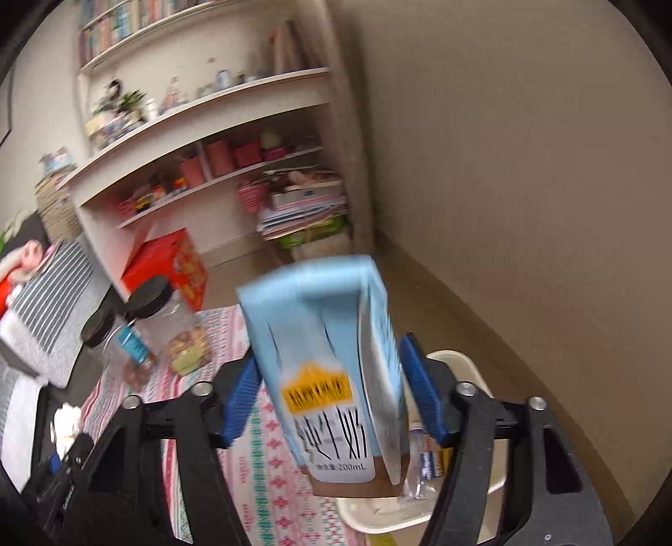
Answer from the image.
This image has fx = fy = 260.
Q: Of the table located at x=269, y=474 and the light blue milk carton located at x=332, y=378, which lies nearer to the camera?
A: the light blue milk carton
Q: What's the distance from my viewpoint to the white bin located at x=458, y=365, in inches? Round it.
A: 13 inches
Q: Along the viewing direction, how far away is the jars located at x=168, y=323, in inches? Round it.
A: 14 inches
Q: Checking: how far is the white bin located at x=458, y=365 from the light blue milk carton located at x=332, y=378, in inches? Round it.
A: 13 inches
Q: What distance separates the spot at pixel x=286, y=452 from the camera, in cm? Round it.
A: 27 centimeters
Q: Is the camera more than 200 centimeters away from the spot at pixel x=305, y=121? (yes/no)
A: no
